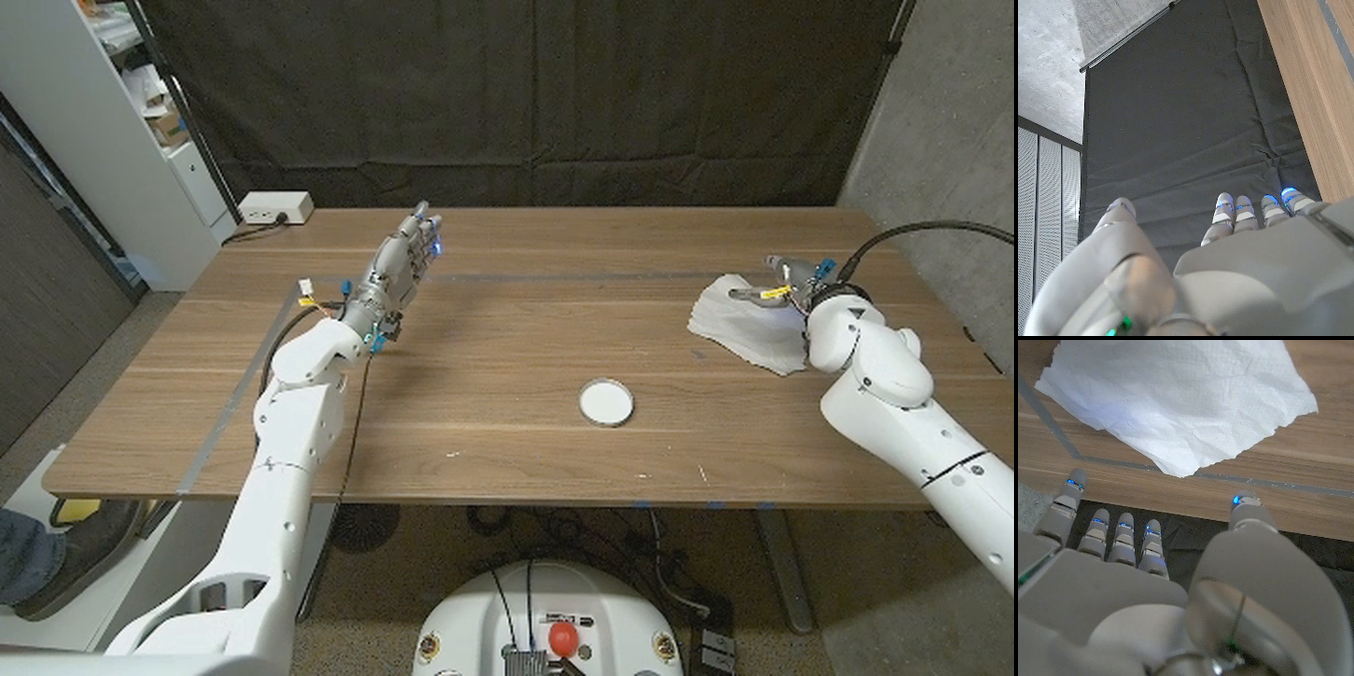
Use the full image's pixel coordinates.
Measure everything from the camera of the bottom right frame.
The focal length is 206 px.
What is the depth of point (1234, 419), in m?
0.199
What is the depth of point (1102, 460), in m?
0.331
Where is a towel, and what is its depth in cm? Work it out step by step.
Position in the image: (1181, 396)
Edges: (1065, 409), (1317, 409)
Span in the image = 1317 - 1065 = 252 px
Physical span ≈ 23.7 cm
Distance = focal length · physical span / span in the image = 206 · 23.7 / 252 = 19.4 cm
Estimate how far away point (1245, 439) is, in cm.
22.2
